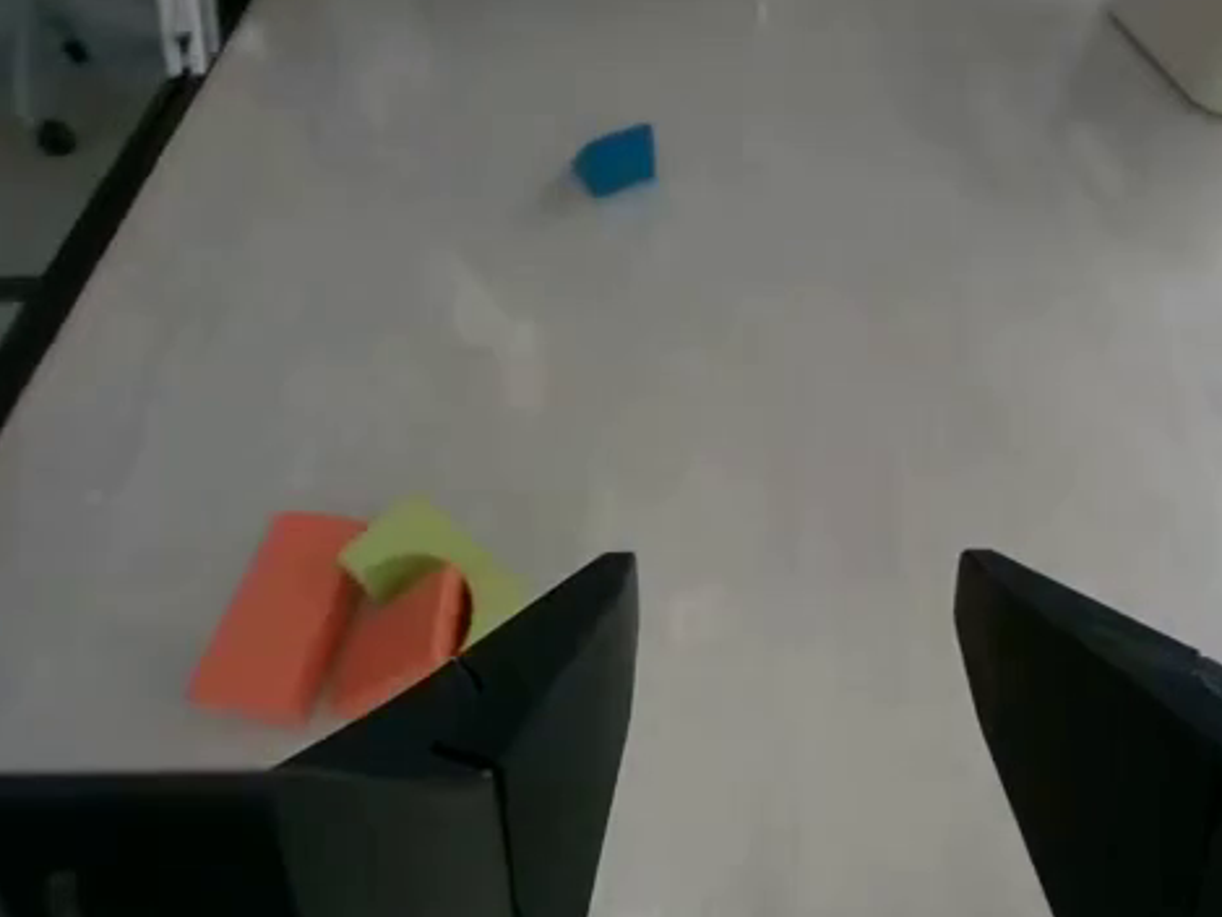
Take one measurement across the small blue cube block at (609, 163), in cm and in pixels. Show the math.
Real size ≈ 3.5 cm
Edge pixels: (576, 175), (652, 149)
Size in the image = sqrt((652 - 576)^2 + (175 - 149)^2) = 80 px
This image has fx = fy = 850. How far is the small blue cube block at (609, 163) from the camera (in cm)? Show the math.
Distance = focal length * real size / size in the image = 850 * 3.5 / 80 = 37.2 cm
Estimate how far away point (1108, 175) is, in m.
0.373
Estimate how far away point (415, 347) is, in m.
0.320
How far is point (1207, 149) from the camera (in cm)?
38.3
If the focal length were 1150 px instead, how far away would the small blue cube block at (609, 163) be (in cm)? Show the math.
Distance = focal length * real size / size in the image = 1150 * 3.5 / 80 = 50.3 cm
